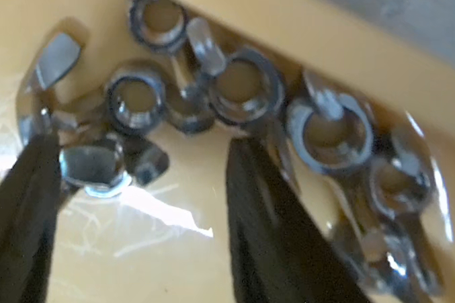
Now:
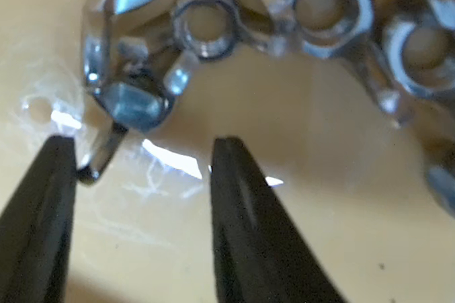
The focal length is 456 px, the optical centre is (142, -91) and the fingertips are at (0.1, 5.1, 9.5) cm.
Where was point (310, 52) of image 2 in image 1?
[224, 127]
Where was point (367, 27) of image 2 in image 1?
[275, 106]
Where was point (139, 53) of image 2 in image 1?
[69, 127]
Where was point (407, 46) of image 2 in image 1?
[308, 126]
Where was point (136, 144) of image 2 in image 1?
[76, 203]
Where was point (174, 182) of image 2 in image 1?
[108, 242]
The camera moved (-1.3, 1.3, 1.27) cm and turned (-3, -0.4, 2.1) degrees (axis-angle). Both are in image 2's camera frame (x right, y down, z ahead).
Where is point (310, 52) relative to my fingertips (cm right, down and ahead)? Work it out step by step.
Same point in image 1: (224, 127)
Lens distortion: small
Corrected for the turn = (224, 127) rotated by (3, 0.4, -2.1) degrees = (233, 96)
Disparity in x = 233 - 310 = -77 px
Pixels from centre = 233 - 142 = 91 px
Depth = (focal length * move right - pixels from centre * move ahead) / disparity = (456 * (-1.3) - 91 * 1.27) / (-77) = (-592.8 - 115.57) / (-77) = -708.37 / (-77) = 9.2 cm
Right of the camera ~ 3.4 cm
Down from the camera ~ 2.7 cm
Offset = (right, down, depth) - fingertips = (3.4, 2.7, 9.2) - (0.1, 5.1, 9.5) = (3.3, -2.4, -0.3) cm
Between the fingers? no
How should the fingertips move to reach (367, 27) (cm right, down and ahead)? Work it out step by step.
Same point in image 1: (275, 106)
Lens distortion: small
Corrected for the turn = (275, 106) rotated by (3, 0.4, -2.1) degrees = (282, 74)
Disparity in x = 282 - 367 = -85 px
Pixels from centre = 282 - 142 = 140 px
Depth = (focal length * move right - pixels from centre * move ahead) / disparity = (456 * (-1.3) - 140 * 1.27) / (-85) = (-592.8 - 177.8) / (-85) = -770.6 / (-85) = 9.1 cm
Right of the camera = (x - centre x) * depth / focal length = (367 - 142) * 9.1 / 456 = 4.5 cm
Down from the camera = (y - centre y) * depth / focal length = (27 - (-91)) * 9.1 / 456 = 2.4 cm
Offset = (right, down, depth) - fingertips = (4.5, 2.4, 9.1) - (0.1, 5.1, 9.5) = (4.4, -2.7, -0.4) cm
Between the fingers? no
